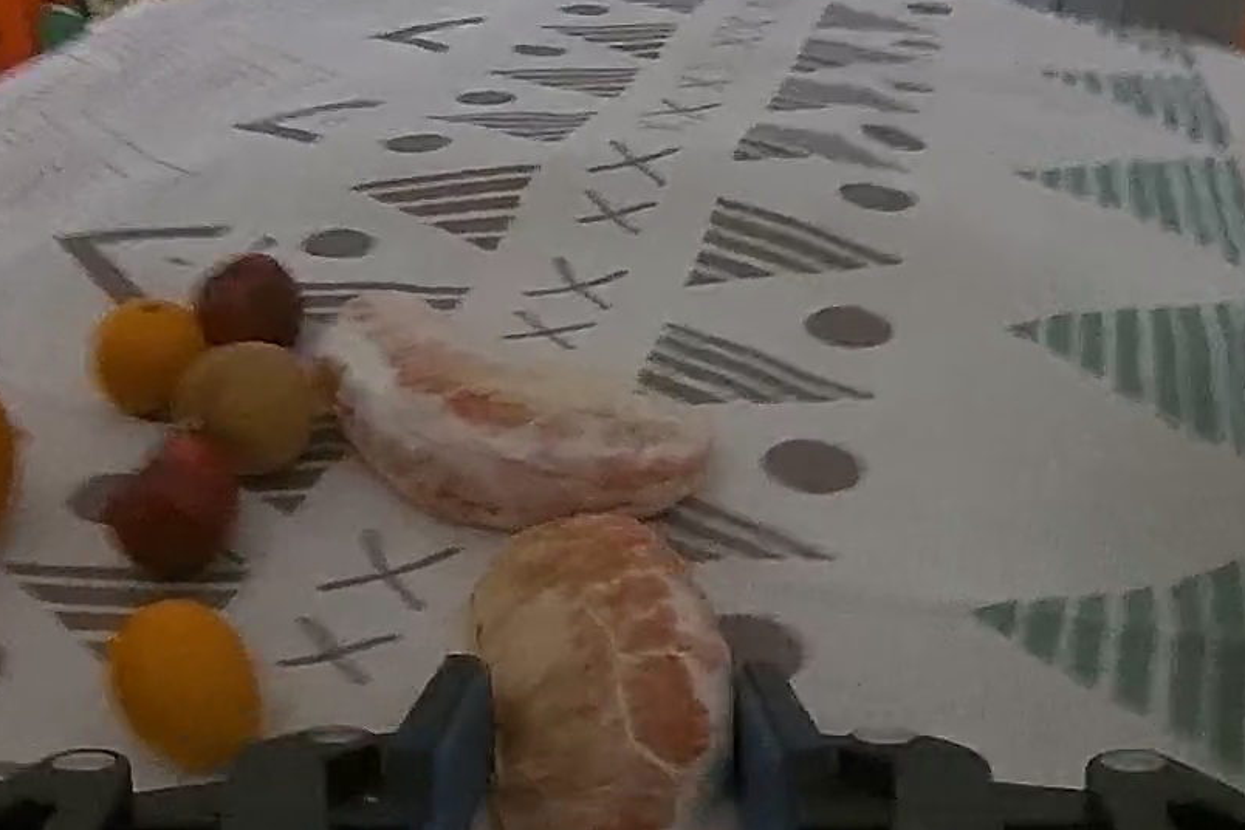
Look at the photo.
Q1. What is the 3D position of the peeled segment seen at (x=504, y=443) relative to the camera, given as x, y, z in cm with axes x forward, y left, z up?
A1. (19.9, 2.0, -0.6)

